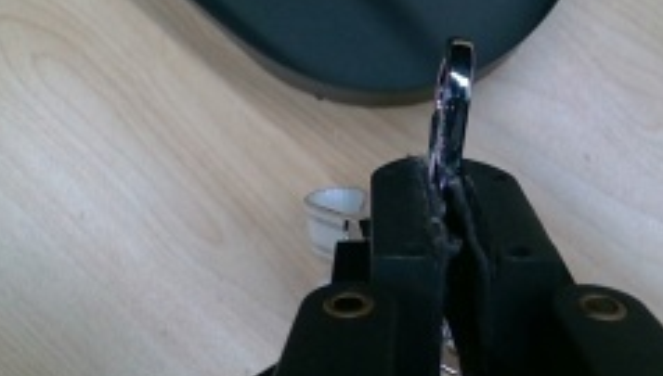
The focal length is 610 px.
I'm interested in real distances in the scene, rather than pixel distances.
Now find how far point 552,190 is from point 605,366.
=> approx 7.3 in
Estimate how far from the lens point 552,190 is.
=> Depth: 9.2 in.
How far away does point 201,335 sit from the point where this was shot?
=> About 9.4 in from the camera.
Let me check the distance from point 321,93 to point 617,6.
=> I get 5.0 in.
